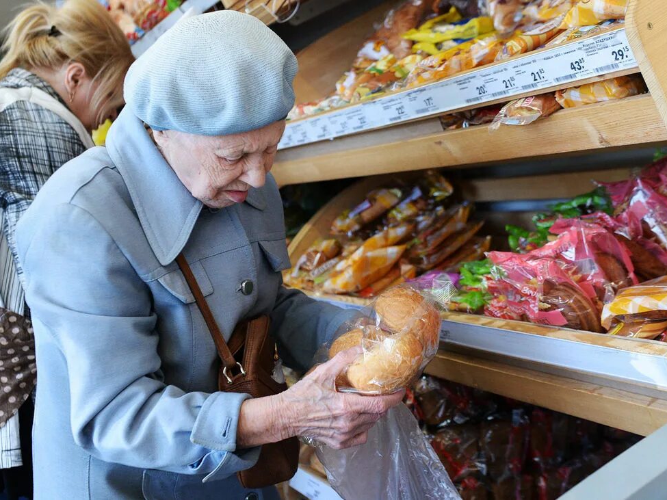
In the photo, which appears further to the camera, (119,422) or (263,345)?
(263,345)

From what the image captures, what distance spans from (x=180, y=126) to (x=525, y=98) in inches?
27.4

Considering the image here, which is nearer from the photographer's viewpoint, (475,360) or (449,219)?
(475,360)

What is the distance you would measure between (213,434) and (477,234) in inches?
61.1

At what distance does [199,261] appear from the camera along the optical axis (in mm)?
1377

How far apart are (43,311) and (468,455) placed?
1432 mm

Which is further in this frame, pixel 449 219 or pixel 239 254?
pixel 449 219

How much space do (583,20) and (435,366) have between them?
0.93 m

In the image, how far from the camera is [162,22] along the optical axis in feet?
8.86

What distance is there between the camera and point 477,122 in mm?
1711

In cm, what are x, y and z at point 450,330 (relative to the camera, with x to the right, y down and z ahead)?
(28, 19, 176)

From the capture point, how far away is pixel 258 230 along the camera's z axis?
1.51 meters

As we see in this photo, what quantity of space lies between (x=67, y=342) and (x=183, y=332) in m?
0.22

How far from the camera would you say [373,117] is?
1855mm

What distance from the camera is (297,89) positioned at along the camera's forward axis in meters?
2.73

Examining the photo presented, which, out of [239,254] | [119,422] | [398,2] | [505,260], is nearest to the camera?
[119,422]

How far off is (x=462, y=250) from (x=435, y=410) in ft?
1.73

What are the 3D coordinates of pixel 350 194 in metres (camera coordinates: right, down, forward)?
(0.07, -0.21, 2.82)

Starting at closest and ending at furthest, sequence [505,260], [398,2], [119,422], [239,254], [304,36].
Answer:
[119,422] → [239,254] → [505,260] → [398,2] → [304,36]

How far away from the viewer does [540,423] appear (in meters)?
2.23

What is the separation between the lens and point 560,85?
1.33 metres

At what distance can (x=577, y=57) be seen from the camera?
4.16 ft

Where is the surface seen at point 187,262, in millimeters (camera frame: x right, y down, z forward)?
(-271, 23, 1352)
